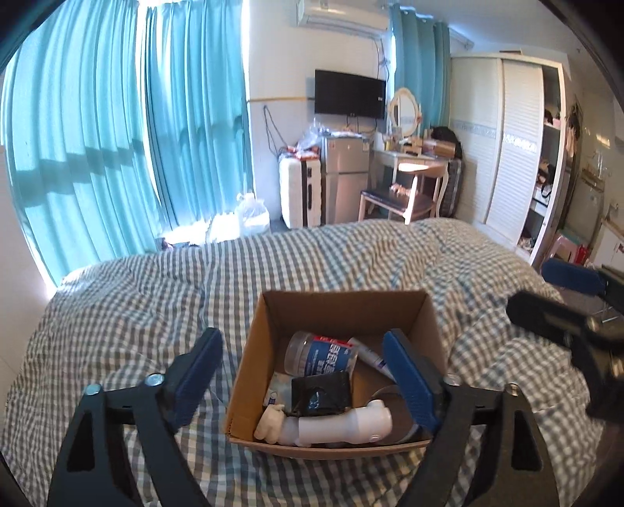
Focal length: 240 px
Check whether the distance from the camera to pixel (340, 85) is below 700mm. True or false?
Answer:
False
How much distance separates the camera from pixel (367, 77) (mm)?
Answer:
1667mm
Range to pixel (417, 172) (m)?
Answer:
1.264m
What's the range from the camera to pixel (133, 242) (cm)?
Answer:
130.5cm
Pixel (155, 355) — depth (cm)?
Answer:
30.4cm
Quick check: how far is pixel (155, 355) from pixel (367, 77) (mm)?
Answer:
2494mm
